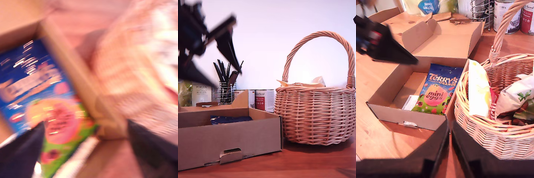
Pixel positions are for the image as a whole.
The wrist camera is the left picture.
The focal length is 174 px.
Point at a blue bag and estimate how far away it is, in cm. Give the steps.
Pixel: (39, 97)
Opposite edges: (2, 52), (74, 151)
Size in pixels = √((74 - 2)² + (151 - 52)²) = 122 px
Physical size ≈ 16.3 cm
Depth = focal length · physical size / size in pixels = 174 · 16.3 / 122 = 23.2 cm
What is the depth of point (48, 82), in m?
0.246
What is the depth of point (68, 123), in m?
0.243
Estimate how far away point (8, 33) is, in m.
0.221
